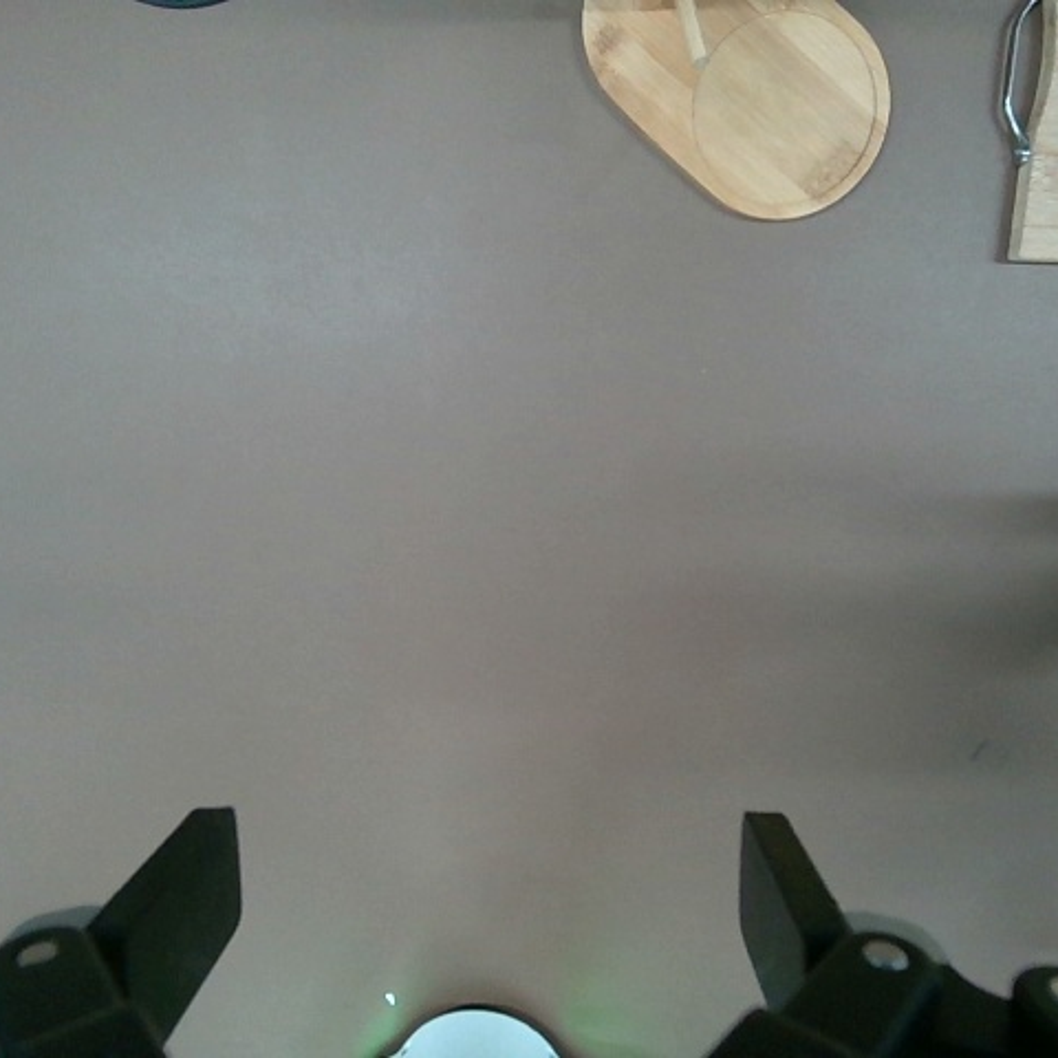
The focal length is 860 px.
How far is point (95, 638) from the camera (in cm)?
65.8
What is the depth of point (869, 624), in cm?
63.2
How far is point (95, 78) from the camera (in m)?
0.576
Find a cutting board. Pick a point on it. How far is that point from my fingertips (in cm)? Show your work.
Where the fingertips would meet: at (488, 861), depth ≈ 16.4 cm
Cutting board: at (772, 120), depth ≈ 55.7 cm
Forward = object depth - fingertip depth = 55.7 - 16.4 = 39.3 cm
Right of the fingertips ≈ 16.1 cm
Down from the fingertips ≈ -33.7 cm
Straight-line distance = √(forward² + right² + down²) = √(39.3² + 16.1² + (-33.7)²) = 54.2 cm
